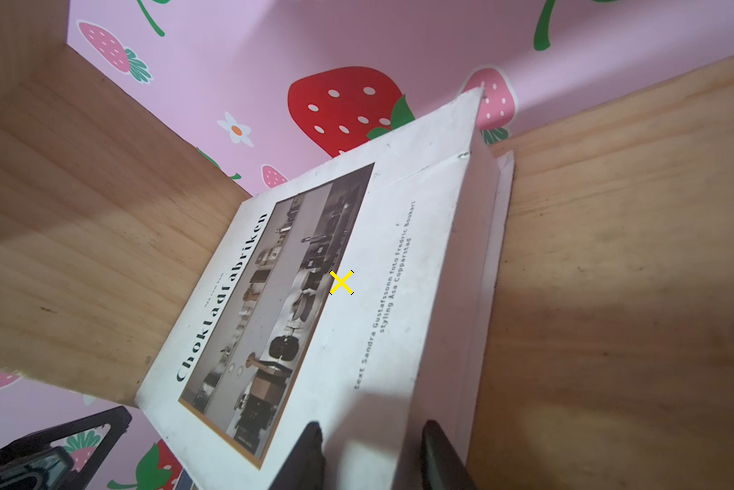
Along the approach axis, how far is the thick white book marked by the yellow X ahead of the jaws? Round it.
6 centimetres

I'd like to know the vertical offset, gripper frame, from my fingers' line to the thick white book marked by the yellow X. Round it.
2 centimetres up

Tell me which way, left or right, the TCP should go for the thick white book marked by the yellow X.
left

